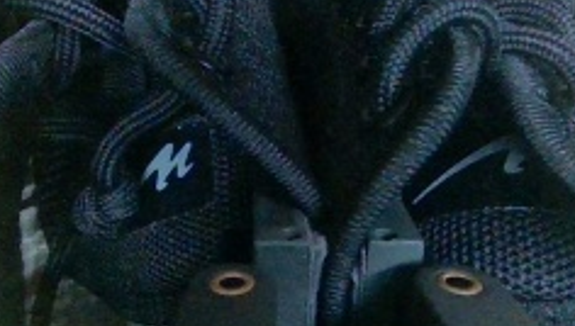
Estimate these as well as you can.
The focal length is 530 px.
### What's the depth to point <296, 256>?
Roughly 7.9 centimetres.

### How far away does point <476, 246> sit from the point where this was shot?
I'd estimate 9.0 centimetres.

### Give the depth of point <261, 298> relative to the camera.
Depth: 7.0 centimetres.

